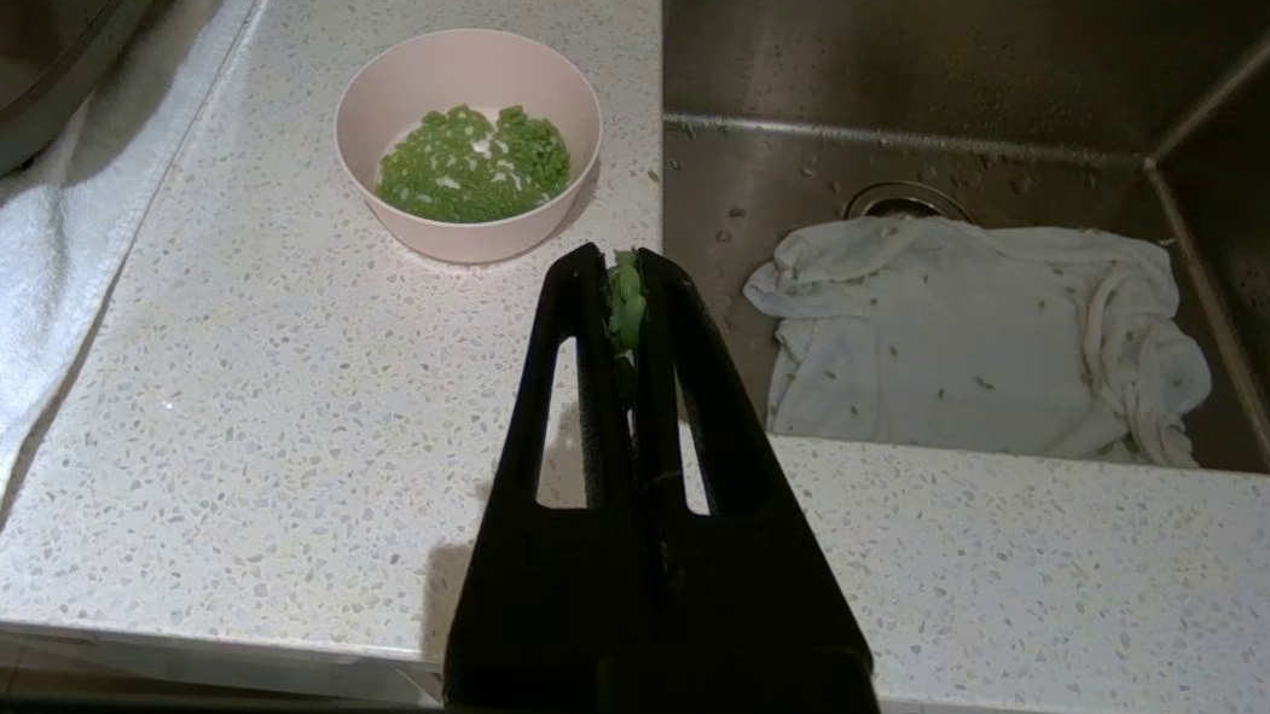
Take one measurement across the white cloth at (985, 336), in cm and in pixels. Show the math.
Real size ~ 30.6 cm
Opposite edges: (781, 320), (1200, 353)
Size in pixels = sqrt((1200 - 781)**2 + (353 - 320)**2) = 420 px
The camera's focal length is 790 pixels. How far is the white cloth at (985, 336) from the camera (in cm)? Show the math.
Distance from the camera = focal length * real size / size in pixels = 790 * 30.6 / 420 = 57.6 cm
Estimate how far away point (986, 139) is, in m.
0.65
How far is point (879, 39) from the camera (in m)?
0.58
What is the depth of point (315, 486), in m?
0.30
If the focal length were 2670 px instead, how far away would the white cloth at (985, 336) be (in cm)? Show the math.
Distance from the camera = focal length * real size / size in pixels = 2670 * 30.6 / 420 = 194.5 cm
